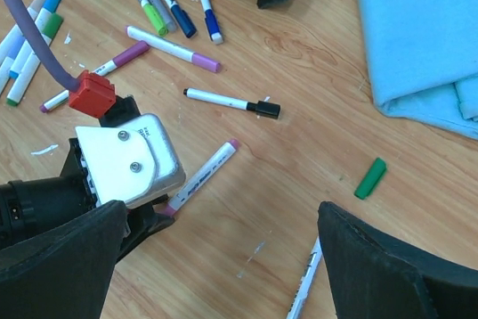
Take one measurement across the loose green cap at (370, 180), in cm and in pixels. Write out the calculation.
Actual span: about 4.2 cm
Opposite edges: (359, 198), (383, 160)
Apparent span = sqrt((383 - 359)^2 + (198 - 160)^2) = 45 px
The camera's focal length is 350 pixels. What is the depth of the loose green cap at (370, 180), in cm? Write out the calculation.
Depth = focal length * actual span / apparent span = 350 * 4.2 / 45 = 32.7 cm
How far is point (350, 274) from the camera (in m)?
0.111
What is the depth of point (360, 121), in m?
0.346
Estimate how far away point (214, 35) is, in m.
0.373
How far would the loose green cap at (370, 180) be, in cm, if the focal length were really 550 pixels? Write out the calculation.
Depth = focal length * actual span / apparent span = 550 * 4.2 / 45 = 51.3 cm
